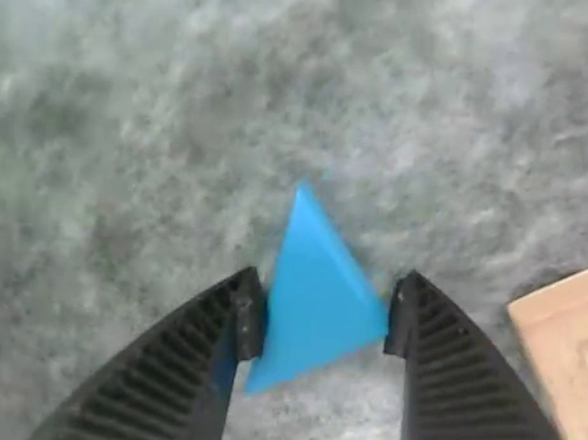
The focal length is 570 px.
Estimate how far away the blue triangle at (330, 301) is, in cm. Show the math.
True size ≈ 2.6 cm
Edges: (272, 287), (387, 315)
Size in the image = sqrt((387 - 272)^2 + (315 - 287)^2) = 118 px
Depth = focal length * true size / size in the image = 570 * 2.6 / 118 = 12.6 cm
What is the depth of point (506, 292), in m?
0.127
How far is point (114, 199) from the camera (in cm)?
12.4
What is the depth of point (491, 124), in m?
0.115
